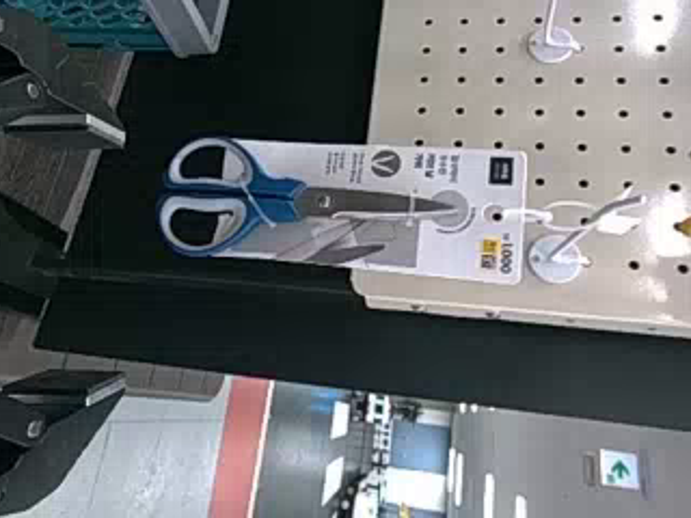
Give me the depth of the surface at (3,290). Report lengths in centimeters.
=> roughly 35.6 cm
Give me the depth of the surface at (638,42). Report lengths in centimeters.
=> roughly 36.4 cm
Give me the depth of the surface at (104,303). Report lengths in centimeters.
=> roughly 38.7 cm
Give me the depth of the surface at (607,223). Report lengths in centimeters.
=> roughly 24.7 cm
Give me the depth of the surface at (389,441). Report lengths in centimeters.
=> roughly 422.5 cm
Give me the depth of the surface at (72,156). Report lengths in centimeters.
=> roughly 41.8 cm
